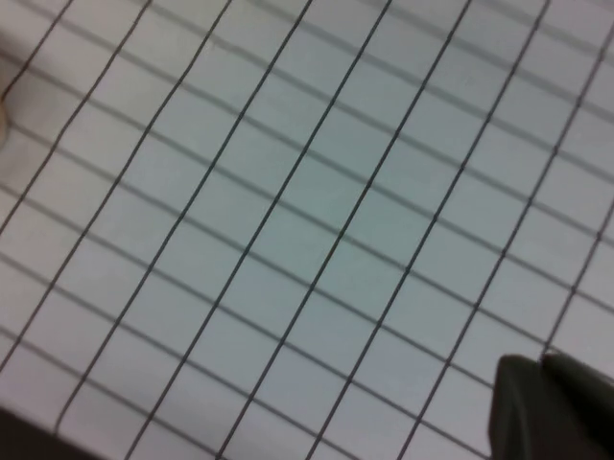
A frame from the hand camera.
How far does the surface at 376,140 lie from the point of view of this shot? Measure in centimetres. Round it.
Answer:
Roughly 40 centimetres.
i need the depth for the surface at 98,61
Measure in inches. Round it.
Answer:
16 inches from the camera.
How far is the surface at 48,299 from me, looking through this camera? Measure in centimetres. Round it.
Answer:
About 38 centimetres.
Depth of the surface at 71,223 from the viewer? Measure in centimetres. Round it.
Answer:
I'd say 38 centimetres.
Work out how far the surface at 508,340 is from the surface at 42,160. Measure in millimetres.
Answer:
roughly 328 millimetres
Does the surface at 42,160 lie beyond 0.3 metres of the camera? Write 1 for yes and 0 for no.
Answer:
1
